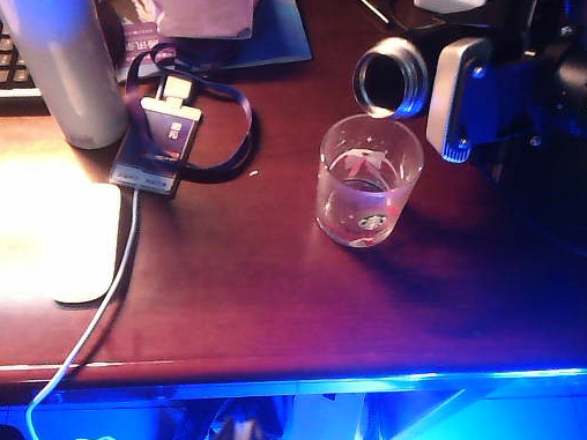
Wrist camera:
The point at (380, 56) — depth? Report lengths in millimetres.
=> Depth: 359 mm.
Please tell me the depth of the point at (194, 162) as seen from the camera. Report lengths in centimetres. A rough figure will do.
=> 50 cm, roughly.
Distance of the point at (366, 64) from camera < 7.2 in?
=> no
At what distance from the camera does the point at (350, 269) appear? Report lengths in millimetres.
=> The point at (350, 269) sits about 452 mm away.
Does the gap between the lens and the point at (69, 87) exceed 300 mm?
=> yes
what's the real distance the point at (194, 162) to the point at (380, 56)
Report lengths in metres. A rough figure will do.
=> approx 0.22 m
